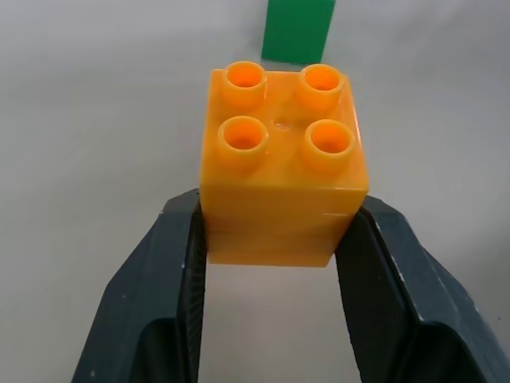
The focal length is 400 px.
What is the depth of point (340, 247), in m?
0.090
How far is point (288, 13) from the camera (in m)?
0.191
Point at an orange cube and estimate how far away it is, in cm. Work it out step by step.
Pixel: (285, 180)
Endpoints: (202, 161), (366, 166)
Apparent size = sqrt((366 - 202)^2 + (166 - 161)^2) = 164 px
Physical size ≈ 3.2 cm
Distance = focal length * physical size / apparent size = 400 * 3.2 / 164 = 7.8 cm
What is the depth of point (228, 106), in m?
0.087
